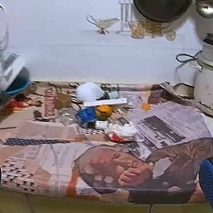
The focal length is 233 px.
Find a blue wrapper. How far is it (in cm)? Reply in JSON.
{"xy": [86, 114], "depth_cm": 72.1}
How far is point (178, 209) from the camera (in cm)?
54.3
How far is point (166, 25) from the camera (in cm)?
88.3
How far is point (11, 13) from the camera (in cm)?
91.1
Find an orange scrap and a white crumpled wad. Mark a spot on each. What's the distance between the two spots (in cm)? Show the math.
Orange scrap: pixel (104, 110), depth ~ 78.5 cm
White crumpled wad: pixel (93, 91), depth ~ 87.9 cm
Offset in the image plane ~ 7.6 cm
Depth offset = 87.9 - 78.5 = 9.4 cm
Total distance = sqrt(offset in the image plane**2 + depth offset**2) = sqrt(7.6**2 + 9.4**2) = 12.1 cm
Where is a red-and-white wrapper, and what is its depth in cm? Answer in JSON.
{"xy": [121, 132], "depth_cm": 65.5}
